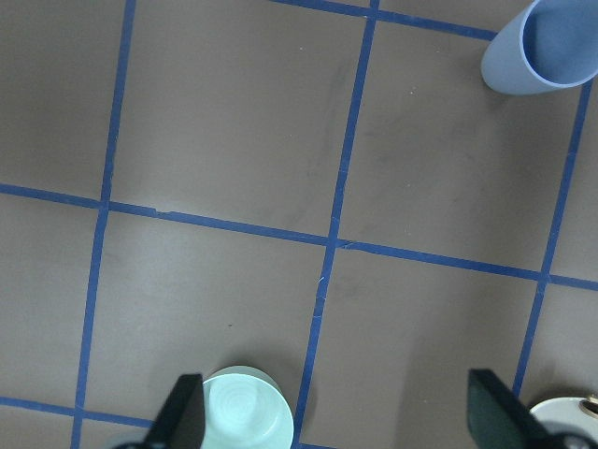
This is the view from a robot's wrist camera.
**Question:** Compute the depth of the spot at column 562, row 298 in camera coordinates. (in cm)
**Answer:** 47.4 centimetres

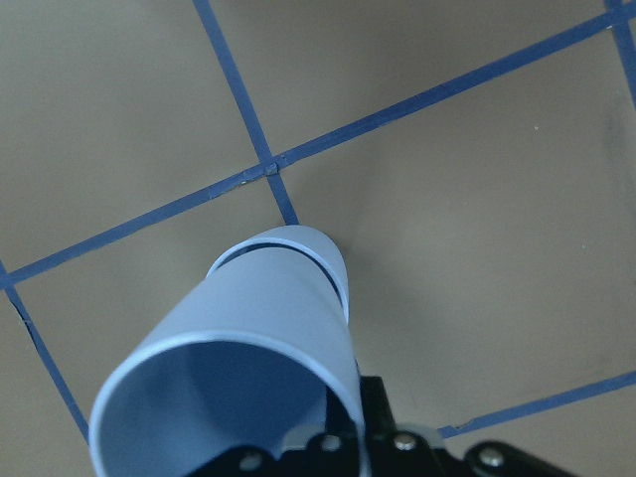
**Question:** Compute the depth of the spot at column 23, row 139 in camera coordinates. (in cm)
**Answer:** 34.5 centimetres

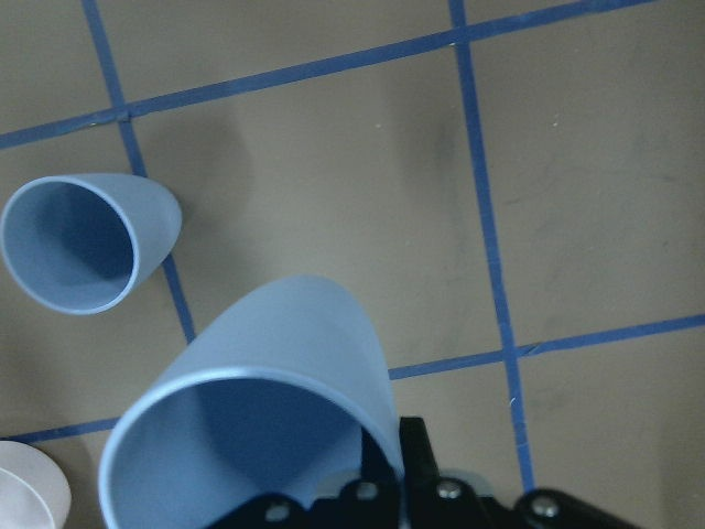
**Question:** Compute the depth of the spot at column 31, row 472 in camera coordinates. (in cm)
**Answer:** 40.3 centimetres

